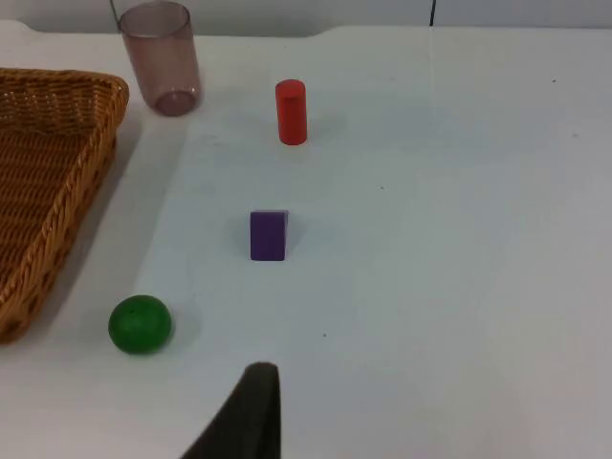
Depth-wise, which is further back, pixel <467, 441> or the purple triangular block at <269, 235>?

the purple triangular block at <269, 235>

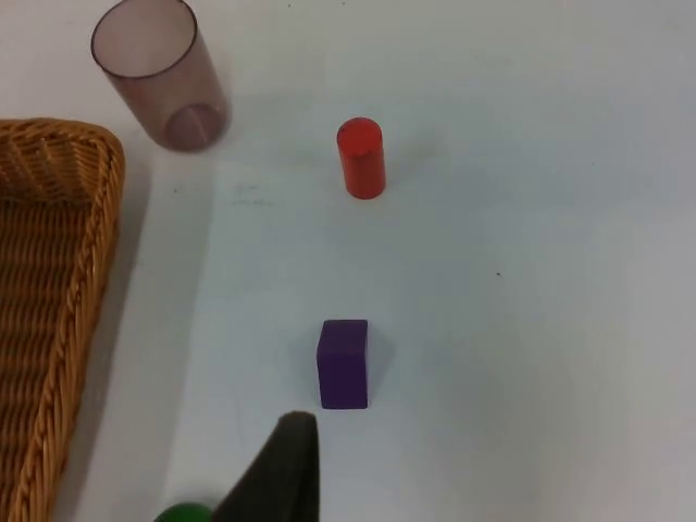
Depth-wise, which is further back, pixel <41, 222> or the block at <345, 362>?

pixel <41, 222>

